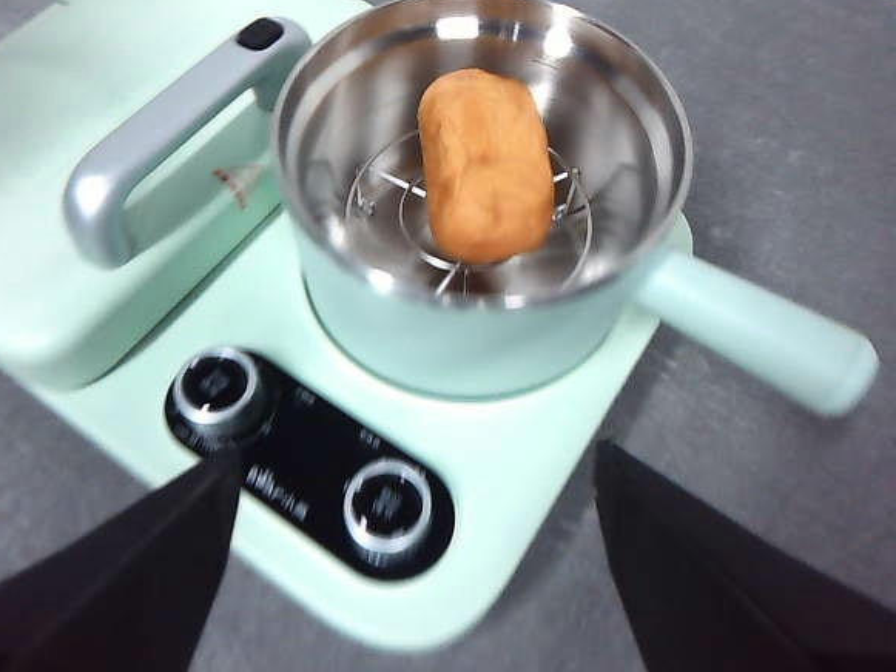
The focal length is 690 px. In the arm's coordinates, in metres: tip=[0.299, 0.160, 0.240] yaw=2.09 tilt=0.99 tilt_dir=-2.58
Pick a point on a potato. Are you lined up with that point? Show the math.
Potato: at (483, 136)
Spot straight below the gripper: (433, 633)
Gap right in the image ≈ 0.021 m
Gap up in the image ≈ 0.155 m
Image right, in the arm's axes = (cos(yaw), sin(yaw)) = (cos(2.09), sin(2.09)) = (-0.496, 0.868)
Image up, in the arm's axes = (-sin(yaw), cos(yaw)) = (-0.868, -0.496)
Move = gap right × image right + gap up × image up = 0.021 × (-0.496, 0.868) + 0.155 × (-0.868, -0.496) = (-0.145, -0.059) m
Target = tip + move = (0.299, 0.160) + (-0.145, -0.059) = (0.154, 0.101) m
Distance to move = √((-0.145)² + (-0.059)²) = 0.157 m
Lined up (within 0.02 m)? 0.157 ≥ 0.02, so no
